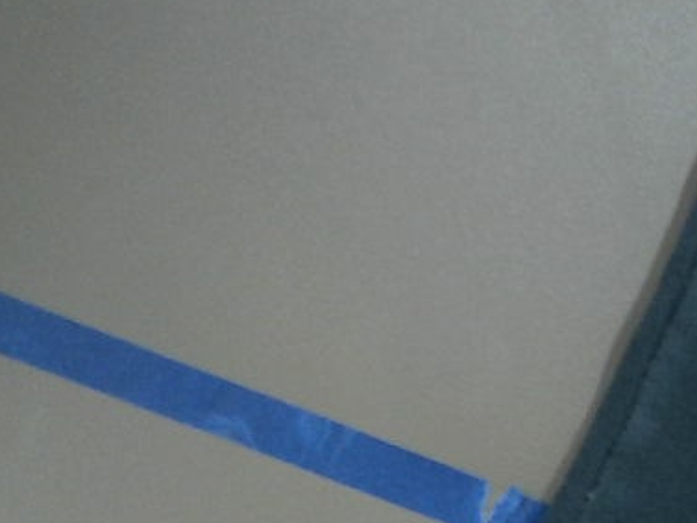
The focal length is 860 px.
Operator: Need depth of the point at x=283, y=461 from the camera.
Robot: Looks like 15.6 cm.
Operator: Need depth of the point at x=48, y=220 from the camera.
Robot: Looks like 15.8 cm.
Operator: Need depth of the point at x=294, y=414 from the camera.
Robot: Looks like 15.6 cm.
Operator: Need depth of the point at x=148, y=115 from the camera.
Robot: Looks like 15.8 cm.
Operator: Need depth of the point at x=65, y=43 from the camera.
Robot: Looks like 15.8 cm.
